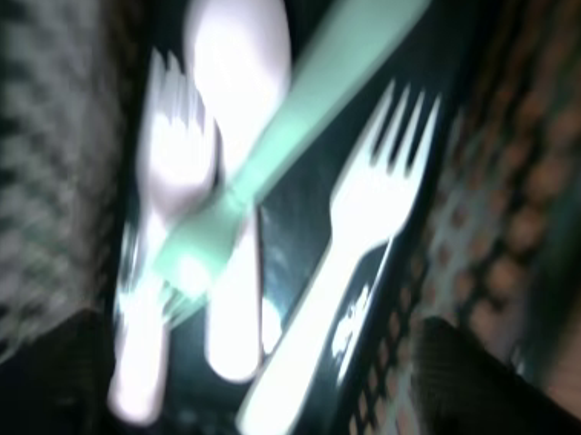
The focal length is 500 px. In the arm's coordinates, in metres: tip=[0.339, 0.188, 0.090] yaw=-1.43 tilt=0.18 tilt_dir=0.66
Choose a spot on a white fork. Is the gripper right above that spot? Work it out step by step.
White fork: pixel (377, 186)
Going straight down, the gripper lands at: (283, 195)
Offset right in the picture ≈ 0.034 m
Offset up in the picture ≈ 0.005 m
Picture right, in the arm's axes = (cos(yaw), sin(yaw)) = (cos(-1.43), sin(-1.43)) = (0.140, -0.990)
Picture up, in the arm's axes = (-sin(yaw), cos(yaw)) = (0.990, 0.140)
Move = offset right * picture right + offset up * picture up = 0.034 * (0.140, -0.990) + 0.005 * (0.990, 0.140) = (0.010, -0.033) m
New position = tip + move = (0.339, 0.188) + (0.010, -0.033) = (0.349, 0.155) m
Distance to move = sqrt(0.010^2 + (-0.033)^2) = 0.034 m
Lined up (within 0.02 m)? 0.034 >= 0.02, so no
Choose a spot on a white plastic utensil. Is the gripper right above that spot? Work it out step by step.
White plastic utensil: pixel (238, 39)
Going straight down, the gripper lands at: (283, 195)
Offset right in the picture ≈ -0.016 m
Offset up in the picture ≈ 0.057 m
Picture right, in the arm's axes = (cos(yaw), sin(yaw)) = (cos(-1.43), sin(-1.43)) = (0.140, -0.990)
Picture up, in the arm's axes = (-sin(yaw), cos(yaw)) = (0.990, 0.140)
Move = offset right * picture right + offset up * picture up = -0.016 * (0.140, -0.990) + 0.057 * (0.990, 0.140) = (0.054, 0.024) m
New position = tip + move = (0.339, 0.188) + (0.054, 0.024) = (0.393, 0.212) m
Distance to move = sqrt(0.054^2 + 0.024^2) = 0.059 m
Lined up (within 0.02 m)? 0.059 >= 0.02, so no
